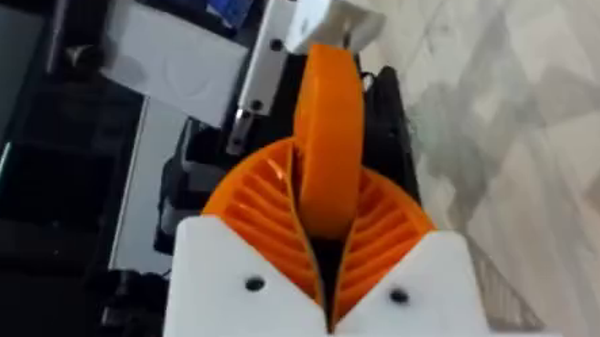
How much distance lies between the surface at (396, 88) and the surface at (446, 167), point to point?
Roughly 0.103 m in a straight line.

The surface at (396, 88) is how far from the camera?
0.484 m.

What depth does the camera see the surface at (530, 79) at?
The camera is 0.350 m from the surface at (530, 79).

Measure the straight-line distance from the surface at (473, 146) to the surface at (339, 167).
Roughly 0.258 m in a straight line.

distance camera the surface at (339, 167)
0.173 m.

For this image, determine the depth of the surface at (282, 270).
Close to 0.156 m.

